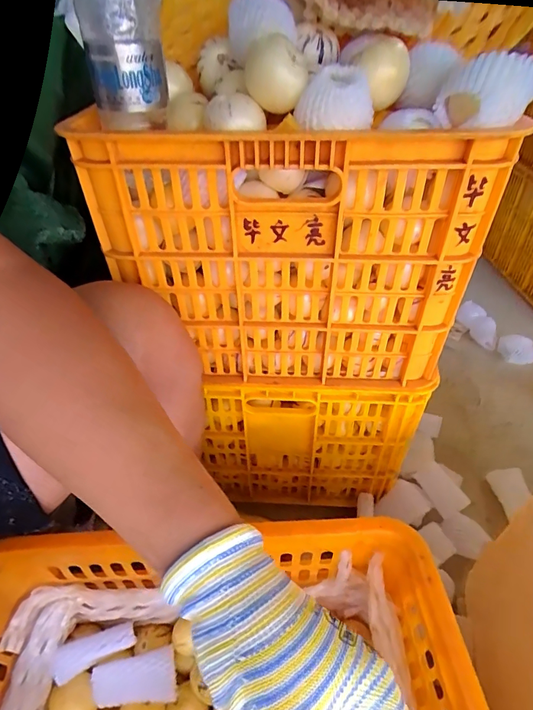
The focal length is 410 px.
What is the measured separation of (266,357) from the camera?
537mm

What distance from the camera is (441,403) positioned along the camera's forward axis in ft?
2.951

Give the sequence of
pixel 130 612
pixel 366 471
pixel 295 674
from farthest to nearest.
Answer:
pixel 366 471 > pixel 130 612 > pixel 295 674

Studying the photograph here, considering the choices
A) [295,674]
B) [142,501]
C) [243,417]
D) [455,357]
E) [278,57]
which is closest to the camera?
[295,674]

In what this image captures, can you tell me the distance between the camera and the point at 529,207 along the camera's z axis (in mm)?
1258

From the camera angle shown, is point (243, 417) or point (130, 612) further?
point (243, 417)

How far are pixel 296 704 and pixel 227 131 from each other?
1.216ft

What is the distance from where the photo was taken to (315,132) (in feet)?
1.106

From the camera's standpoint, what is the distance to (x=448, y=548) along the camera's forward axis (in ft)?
2.163

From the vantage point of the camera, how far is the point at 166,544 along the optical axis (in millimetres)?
209

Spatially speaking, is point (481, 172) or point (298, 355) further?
point (298, 355)

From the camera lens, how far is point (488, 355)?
1.030 meters

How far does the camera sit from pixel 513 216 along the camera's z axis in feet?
4.315

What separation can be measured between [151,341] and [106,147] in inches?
6.83

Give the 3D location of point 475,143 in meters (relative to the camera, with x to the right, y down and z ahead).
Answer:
(0.169, -0.171, 0.332)

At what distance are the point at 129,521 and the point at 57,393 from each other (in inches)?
3.26

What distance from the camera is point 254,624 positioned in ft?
0.580

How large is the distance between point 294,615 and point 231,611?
0.093ft

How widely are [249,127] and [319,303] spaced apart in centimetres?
20.2

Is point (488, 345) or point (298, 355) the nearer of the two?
point (298, 355)

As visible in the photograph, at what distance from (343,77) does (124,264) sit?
10.66 inches

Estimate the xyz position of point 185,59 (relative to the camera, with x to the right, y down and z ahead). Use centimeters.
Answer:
(-8.3, -30.4, 42.2)

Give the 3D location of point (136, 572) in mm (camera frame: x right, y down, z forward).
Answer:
(-133, 221, 417)
